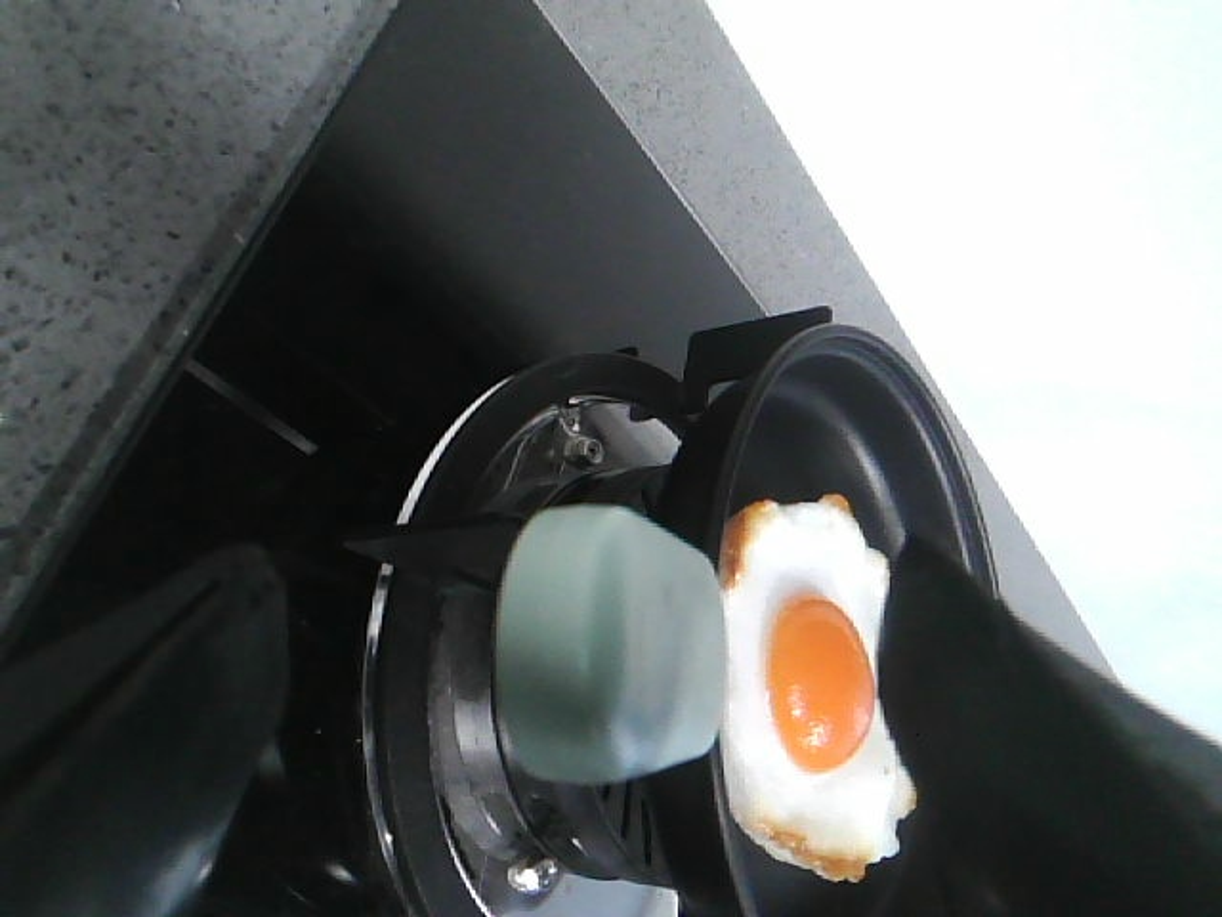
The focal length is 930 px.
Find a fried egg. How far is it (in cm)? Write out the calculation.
Pixel: (821, 791)
Edges: (785, 506), (831, 880)
Apparent size = √((831 - 785)² + (880 - 506)²) = 377 px
Physical size ≈ 8.8 cm
Depth = focal length × physical size / apparent size = 930 × 8.8 / 377 = 21.7 cm
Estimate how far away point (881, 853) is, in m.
0.239
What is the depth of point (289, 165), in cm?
21.7
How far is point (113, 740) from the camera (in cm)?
7.4
